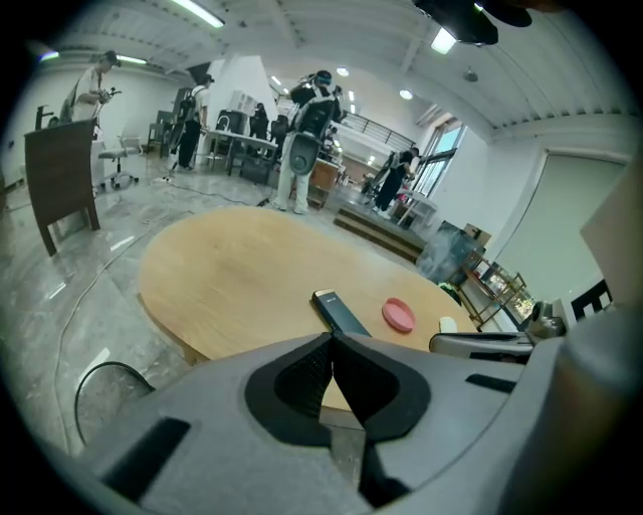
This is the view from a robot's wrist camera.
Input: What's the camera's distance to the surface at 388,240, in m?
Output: 2.27 m
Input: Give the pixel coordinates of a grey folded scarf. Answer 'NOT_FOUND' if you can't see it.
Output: NOT_FOUND
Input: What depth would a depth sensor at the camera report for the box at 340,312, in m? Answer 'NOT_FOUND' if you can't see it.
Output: 0.24 m
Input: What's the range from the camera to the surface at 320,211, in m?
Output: 2.43 m
